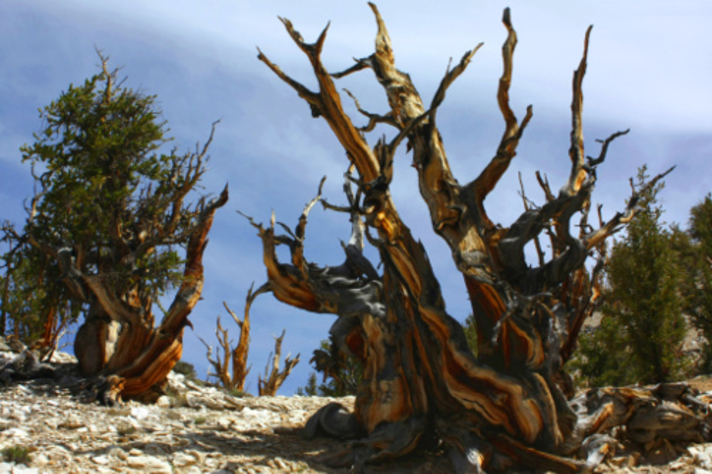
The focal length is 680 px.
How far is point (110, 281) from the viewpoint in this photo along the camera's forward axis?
6.59 meters

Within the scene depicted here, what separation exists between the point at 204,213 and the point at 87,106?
1856 millimetres

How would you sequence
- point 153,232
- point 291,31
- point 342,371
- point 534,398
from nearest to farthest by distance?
1. point 534,398
2. point 291,31
3. point 153,232
4. point 342,371

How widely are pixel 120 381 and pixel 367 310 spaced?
2437 millimetres

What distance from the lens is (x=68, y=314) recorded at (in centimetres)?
764

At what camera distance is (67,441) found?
4.60 m

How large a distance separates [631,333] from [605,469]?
11.1ft

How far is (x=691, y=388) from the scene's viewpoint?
548 centimetres

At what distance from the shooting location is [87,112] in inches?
297

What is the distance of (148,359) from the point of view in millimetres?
6367

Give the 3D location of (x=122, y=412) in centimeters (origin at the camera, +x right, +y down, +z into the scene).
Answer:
(-193, 145, 559)

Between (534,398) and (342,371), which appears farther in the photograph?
(342,371)

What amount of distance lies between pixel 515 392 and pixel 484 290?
2.72 feet

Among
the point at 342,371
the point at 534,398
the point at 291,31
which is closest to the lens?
the point at 534,398

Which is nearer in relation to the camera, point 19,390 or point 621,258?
point 19,390

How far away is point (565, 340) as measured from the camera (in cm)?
564

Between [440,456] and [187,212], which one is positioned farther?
[187,212]

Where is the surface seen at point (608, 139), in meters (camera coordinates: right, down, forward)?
(2.14, -0.82, 5.75)

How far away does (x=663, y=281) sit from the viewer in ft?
25.6

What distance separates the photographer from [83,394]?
6.04 meters

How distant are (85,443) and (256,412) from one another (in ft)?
6.20

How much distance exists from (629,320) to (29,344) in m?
7.33

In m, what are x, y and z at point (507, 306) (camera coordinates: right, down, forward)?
(1.10, 0.51, 4.94)
